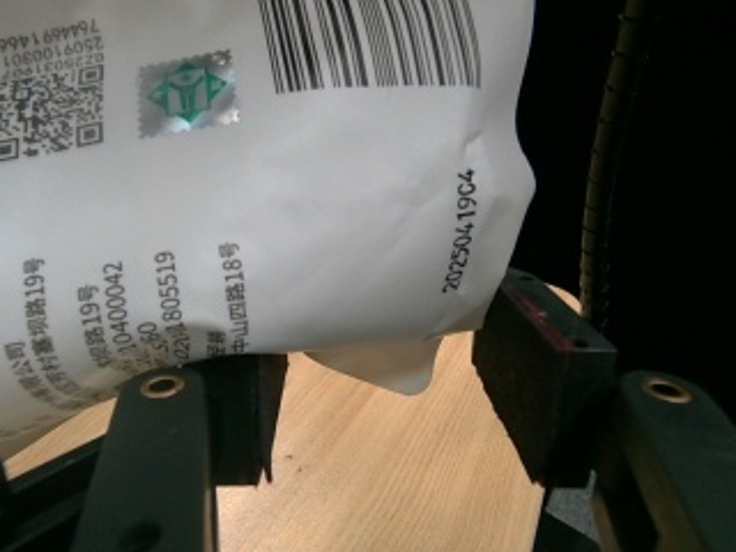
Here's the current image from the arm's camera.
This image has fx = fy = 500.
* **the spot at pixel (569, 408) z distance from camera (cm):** 7.2
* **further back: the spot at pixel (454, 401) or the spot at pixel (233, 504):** spot at pixel (454, 401)
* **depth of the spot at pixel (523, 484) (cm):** 22.6
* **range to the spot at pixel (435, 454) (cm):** 23.4
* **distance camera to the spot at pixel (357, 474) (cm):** 21.6
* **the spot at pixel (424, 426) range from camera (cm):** 24.9
